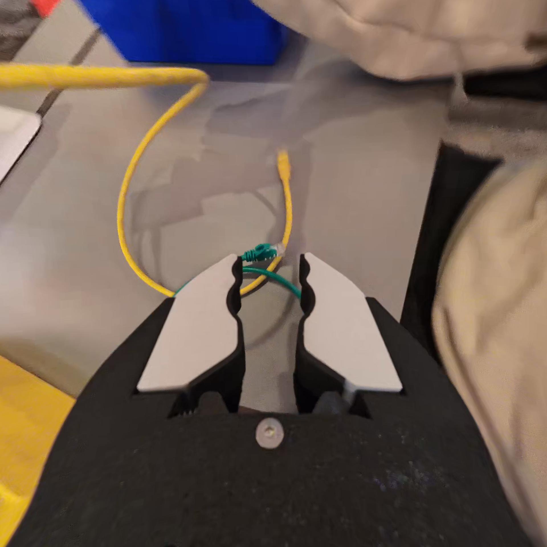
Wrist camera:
far object the blue bin at (192, 29) vs the grey table at (355, 192)	the blue bin
pixel (493, 451) depth	19.7cm
pixel (23, 53) camera distance	43.9cm
closer to camera (pixel (226, 64) vs pixel (432, 481))	pixel (432, 481)
